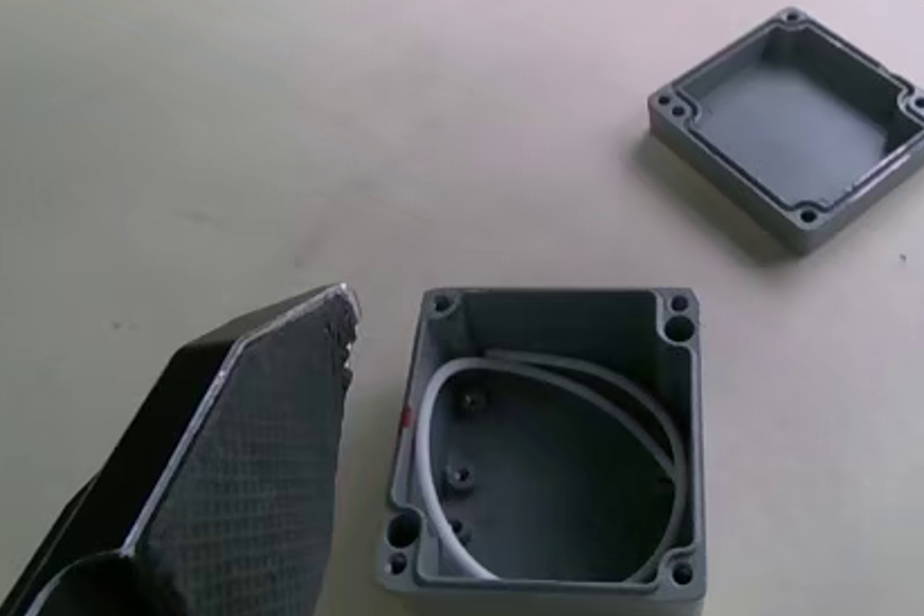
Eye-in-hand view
required jaw opening for the small grey plastic box at [794, 120]: 77 millimetres
the small grey plastic box at [794, 120] depth: 302 millimetres
